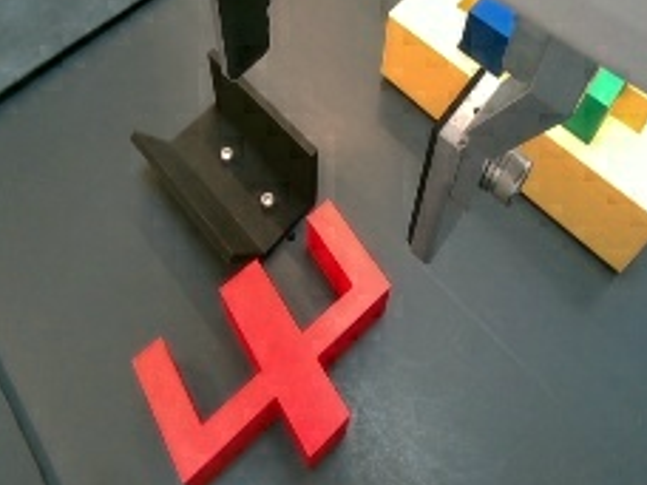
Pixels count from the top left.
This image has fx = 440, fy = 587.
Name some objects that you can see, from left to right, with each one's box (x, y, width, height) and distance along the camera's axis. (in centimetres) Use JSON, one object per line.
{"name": "black metal bracket", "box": [133, 51, 185, 213], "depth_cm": 36.4}
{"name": "green block", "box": [565, 68, 62, 77], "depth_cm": 29.7}

